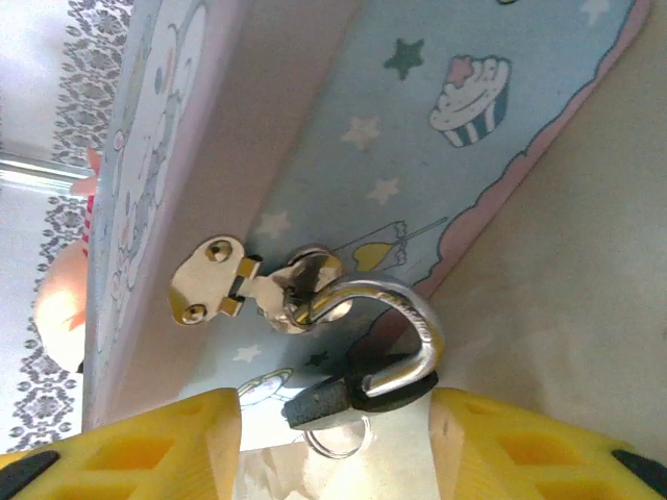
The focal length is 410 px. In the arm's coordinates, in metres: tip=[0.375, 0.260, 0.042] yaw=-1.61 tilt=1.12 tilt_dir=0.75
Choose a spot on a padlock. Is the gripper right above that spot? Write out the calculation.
Padlock: pixel (376, 388)
Spot straight below the gripper: (352, 407)
Offset right in the picture ≈ 0.006 m
Offset up in the picture ≈ 0.004 m
Picture right, in the arm's axes = (cos(yaw), sin(yaw)) = (cos(-1.61), sin(-1.61)) = (-0.039, -0.999)
Picture up, in the arm's axes = (-sin(yaw), cos(yaw)) = (0.999, -0.039)
Move = offset right × picture right + offset up × picture up = 0.006 × (-0.039, -0.999) + 0.004 × (0.999, -0.039) = (0.004, -0.006) m
New position = tip + move = (0.375, 0.260) + (0.004, -0.006) = (0.379, 0.254) m
Distance to move = √(0.004² + (-0.006)²) = 0.007 m
Lined up (within 0.02 m)? 0.007 < 0.02, so yes
